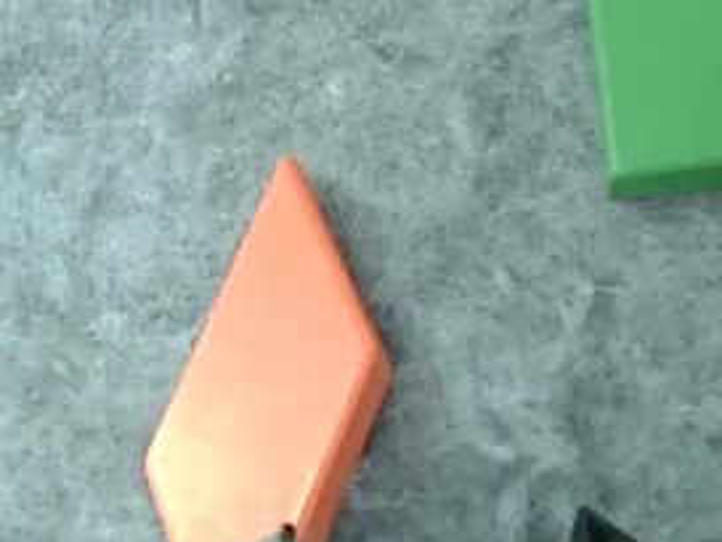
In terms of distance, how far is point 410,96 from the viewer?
162 millimetres

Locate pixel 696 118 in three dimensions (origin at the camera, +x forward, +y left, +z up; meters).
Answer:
(0.143, -0.040, 0.018)

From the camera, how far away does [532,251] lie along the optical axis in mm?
152

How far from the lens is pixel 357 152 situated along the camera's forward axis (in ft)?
0.529

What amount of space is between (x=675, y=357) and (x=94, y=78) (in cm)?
9.0

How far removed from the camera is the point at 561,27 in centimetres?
16.1

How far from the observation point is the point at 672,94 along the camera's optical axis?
14.5 centimetres

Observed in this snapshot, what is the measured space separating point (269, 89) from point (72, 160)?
29 millimetres

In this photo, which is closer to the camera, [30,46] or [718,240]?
[718,240]

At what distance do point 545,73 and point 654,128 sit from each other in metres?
0.021

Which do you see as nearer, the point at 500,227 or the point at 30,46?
the point at 500,227

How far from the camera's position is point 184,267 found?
6.33 inches

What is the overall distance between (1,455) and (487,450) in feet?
0.208

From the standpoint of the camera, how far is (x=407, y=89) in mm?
163

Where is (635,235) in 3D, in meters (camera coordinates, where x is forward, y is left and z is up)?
(0.150, -0.034, 0.005)

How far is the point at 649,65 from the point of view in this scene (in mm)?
147

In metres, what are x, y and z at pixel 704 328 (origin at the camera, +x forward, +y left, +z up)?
(0.144, -0.042, -0.007)

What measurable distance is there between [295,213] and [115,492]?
0.138 feet

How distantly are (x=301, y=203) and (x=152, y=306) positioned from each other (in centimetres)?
2.5

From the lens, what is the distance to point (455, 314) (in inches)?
5.94

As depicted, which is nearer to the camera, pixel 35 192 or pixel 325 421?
pixel 325 421
